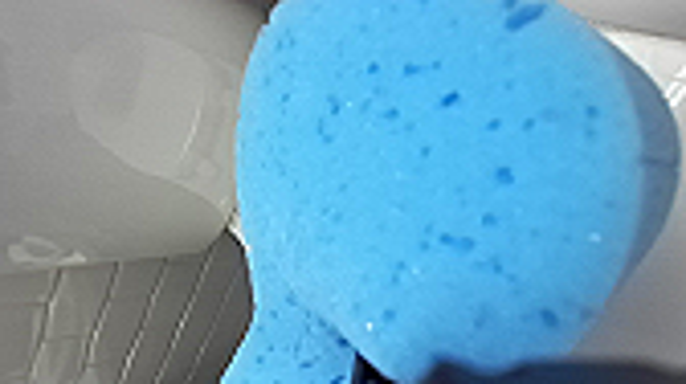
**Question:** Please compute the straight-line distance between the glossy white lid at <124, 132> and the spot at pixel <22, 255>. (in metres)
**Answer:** About 0.169 m, straight-line.

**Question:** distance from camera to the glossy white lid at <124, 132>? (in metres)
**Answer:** The camera is 0.362 m from the glossy white lid at <124, 132>.

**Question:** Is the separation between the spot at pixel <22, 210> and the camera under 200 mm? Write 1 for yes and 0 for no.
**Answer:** 0

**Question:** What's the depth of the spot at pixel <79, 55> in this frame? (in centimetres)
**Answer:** The depth is 31.6 cm.

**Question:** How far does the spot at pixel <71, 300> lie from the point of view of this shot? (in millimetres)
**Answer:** I'd estimate 599 mm.

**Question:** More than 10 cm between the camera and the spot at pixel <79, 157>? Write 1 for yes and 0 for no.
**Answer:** 1

